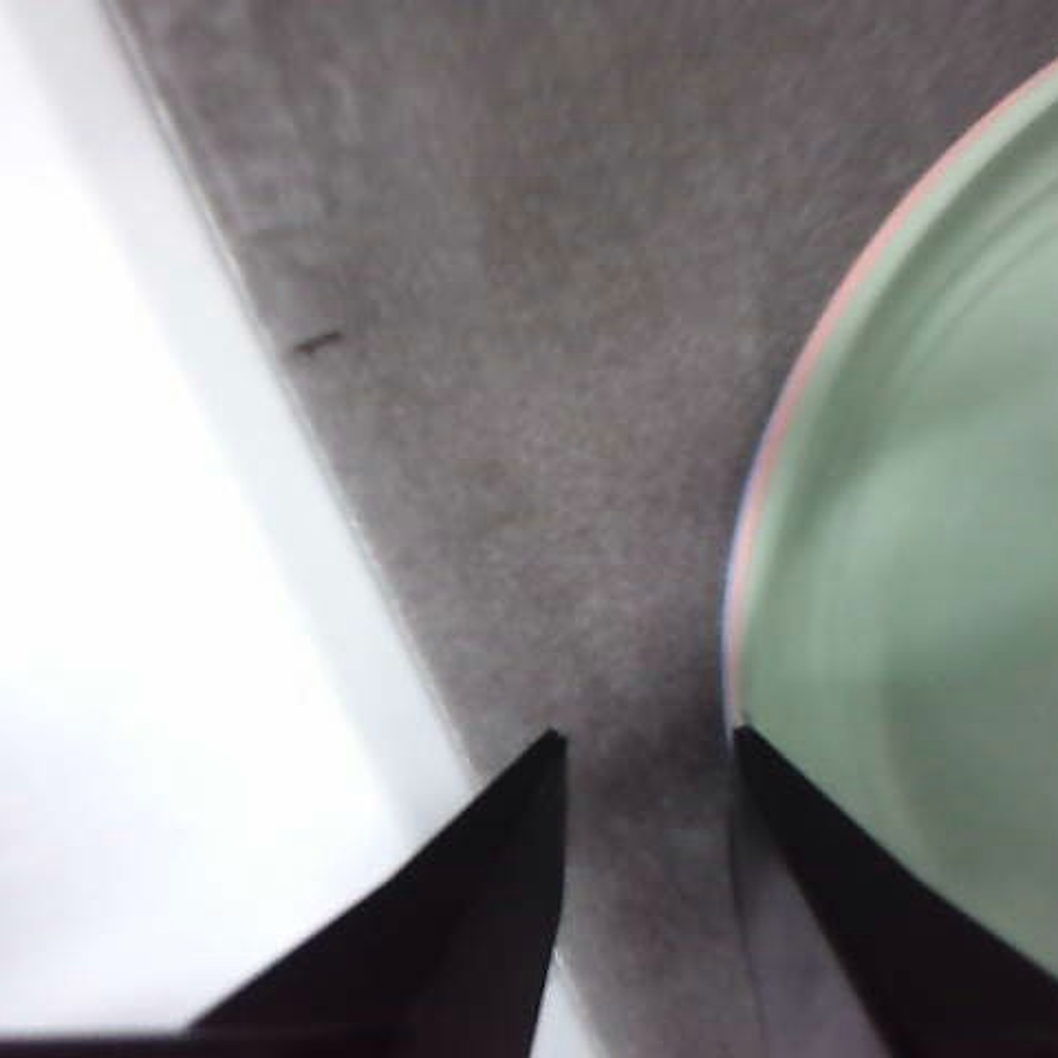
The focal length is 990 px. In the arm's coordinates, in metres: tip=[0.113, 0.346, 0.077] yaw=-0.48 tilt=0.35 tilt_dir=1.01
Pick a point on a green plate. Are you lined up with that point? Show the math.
Green plate: at (1032, 594)
Spot straight below the gripper: (639, 680)
Error right in the picture: about 0.070 m
Error up in the picture: about 0.016 m
Picture right, in the arm's axes = (cos(yaw), sin(yaw)) = (cos(-0.48), sin(-0.48)) = (0.887, -0.462)
Picture up, in the arm's axes = (-sin(yaw), cos(yaw)) = (0.462, 0.887)
Move = error right * picture right + error up * picture up = 0.070 * (0.887, -0.462) + 0.016 * (0.462, 0.887) = (0.069, -0.018) m
New position = tip + move = (0.113, 0.346) + (0.069, -0.018) = (0.182, 0.328) m
Distance to move = sqrt(0.069^2 + (-0.018)^2) = 0.071 m
Lined up (within 0.02 m)? 0.071 >= 0.02, so no
